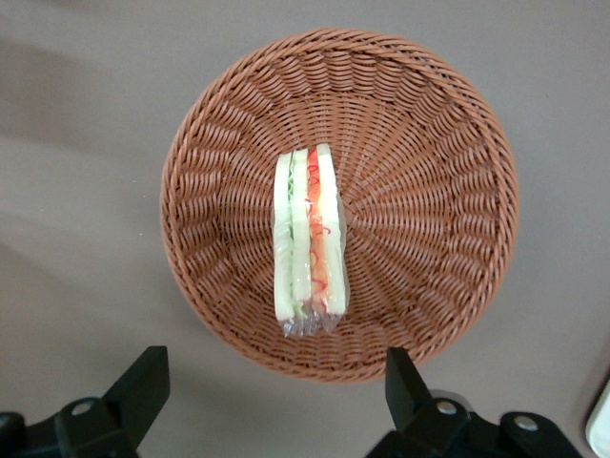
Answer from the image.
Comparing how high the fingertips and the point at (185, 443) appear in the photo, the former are higher.
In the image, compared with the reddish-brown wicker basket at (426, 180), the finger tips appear lower.
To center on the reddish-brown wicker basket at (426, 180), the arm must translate right.
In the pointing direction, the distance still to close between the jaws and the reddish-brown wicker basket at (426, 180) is 0.18 metres.
